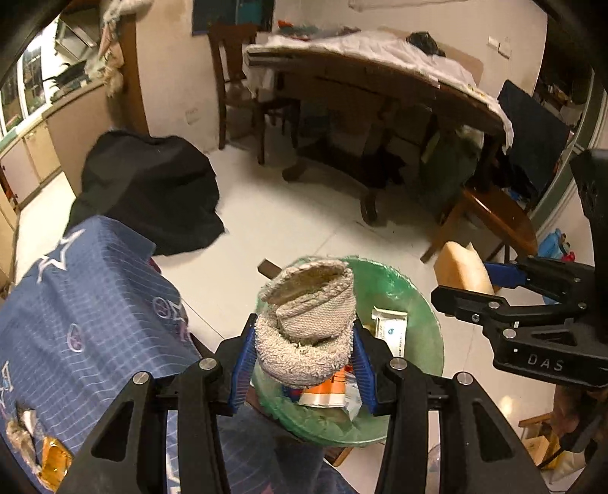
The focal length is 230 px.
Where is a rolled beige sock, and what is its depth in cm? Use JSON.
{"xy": [307, 326], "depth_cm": 9.2}
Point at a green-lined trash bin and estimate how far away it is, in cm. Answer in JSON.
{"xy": [418, 300], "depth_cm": 28.8}
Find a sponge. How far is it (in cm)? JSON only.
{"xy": [461, 269], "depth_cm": 12.7}
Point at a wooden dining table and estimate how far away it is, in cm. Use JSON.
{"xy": [380, 79], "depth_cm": 41.4}
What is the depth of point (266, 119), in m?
1.731
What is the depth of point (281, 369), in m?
0.090
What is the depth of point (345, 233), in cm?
102.0
